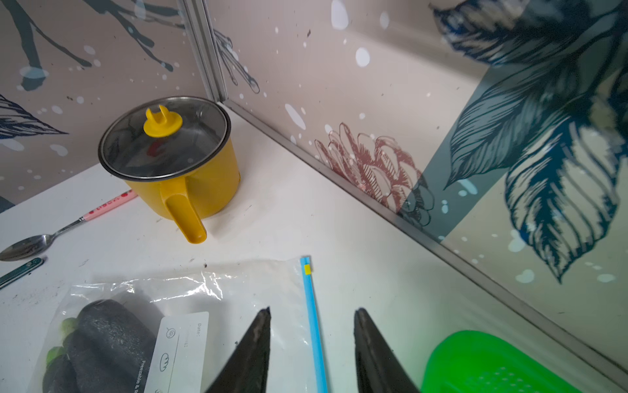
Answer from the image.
the green plastic basket at pixel <476, 361> lateral position vs fingertips - 16.7 cm to the right
the yellow lidded pot at pixel <203, 190> lateral position vs fingertips - 16.2 cm to the left
the green plastic basket at pixel <476, 361> vertical offset from gripper line, end-effector frame - 15.5 cm down
end effector approach offset of the yellow lidded pot at pixel <203, 190> - 22.8 cm
forward distance from the gripper tips along the tool axis to the green plastic basket at pixel <476, 361> - 6.9 cm
